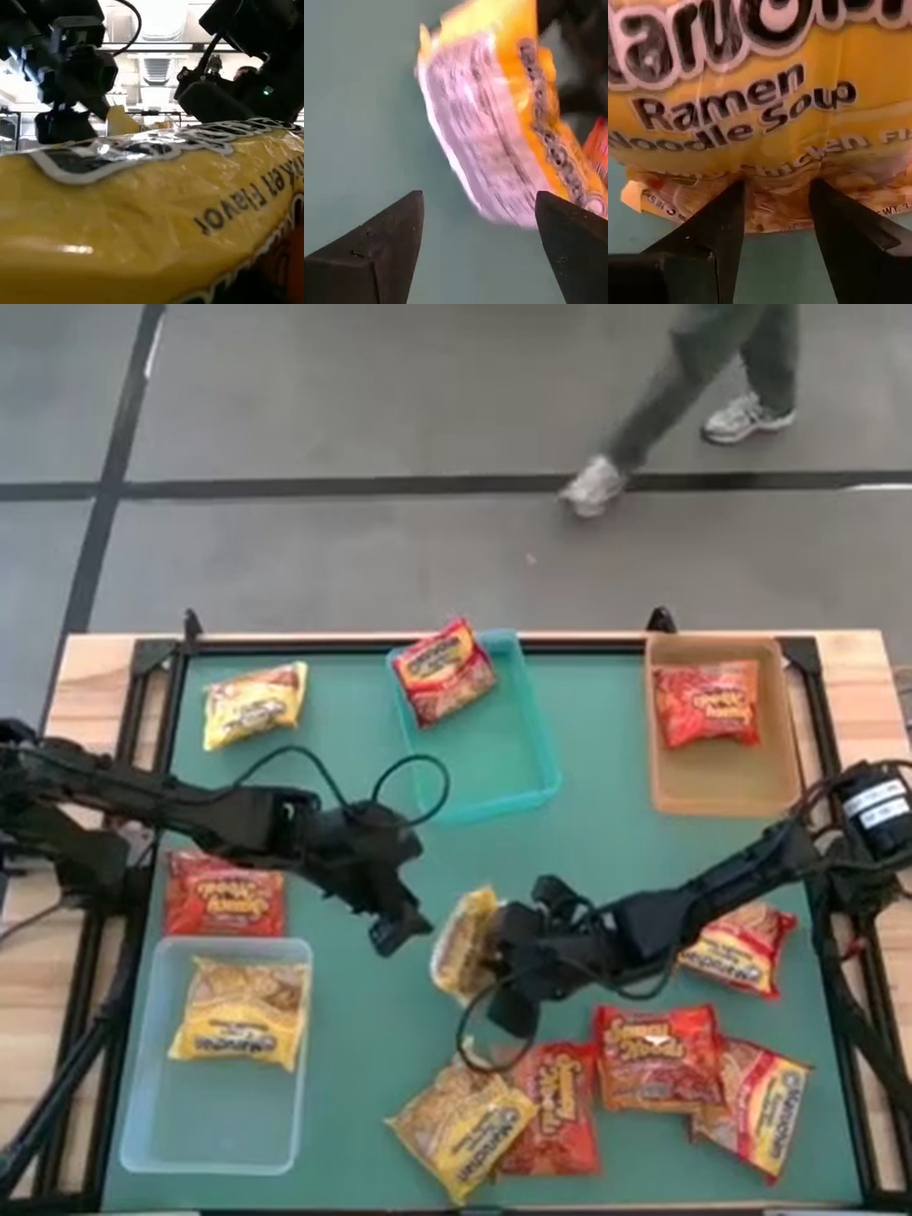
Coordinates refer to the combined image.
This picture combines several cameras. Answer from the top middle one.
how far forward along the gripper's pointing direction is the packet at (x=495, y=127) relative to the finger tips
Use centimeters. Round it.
Approx. 3 centimeters
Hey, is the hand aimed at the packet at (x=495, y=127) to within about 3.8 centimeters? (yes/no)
Yes
